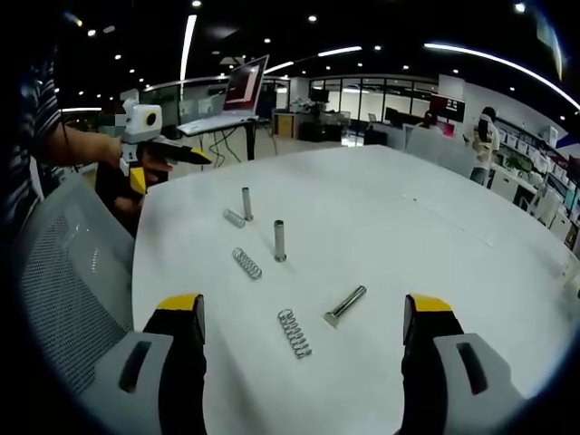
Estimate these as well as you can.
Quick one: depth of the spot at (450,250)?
approximately 25.6 cm
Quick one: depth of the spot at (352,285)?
approximately 21.3 cm
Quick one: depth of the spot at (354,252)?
approximately 26.5 cm
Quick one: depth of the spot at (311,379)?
approximately 12.0 cm
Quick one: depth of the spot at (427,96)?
approximately 341.8 cm
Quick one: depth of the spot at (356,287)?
approximately 21.1 cm
